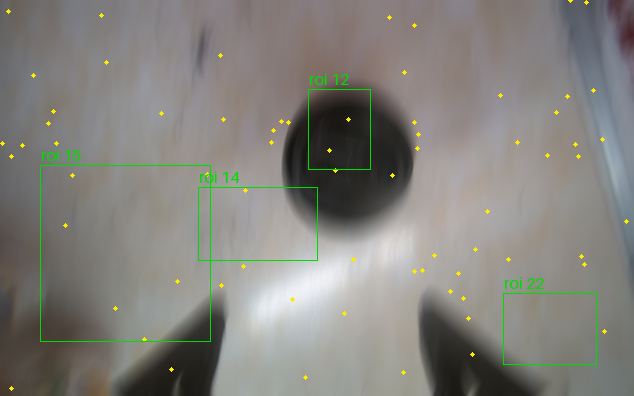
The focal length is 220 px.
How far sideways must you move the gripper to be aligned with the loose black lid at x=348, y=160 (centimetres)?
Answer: right 2 cm
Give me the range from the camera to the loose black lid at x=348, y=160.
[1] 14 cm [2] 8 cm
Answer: 1
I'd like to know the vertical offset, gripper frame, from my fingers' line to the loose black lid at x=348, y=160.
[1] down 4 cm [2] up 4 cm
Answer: 2
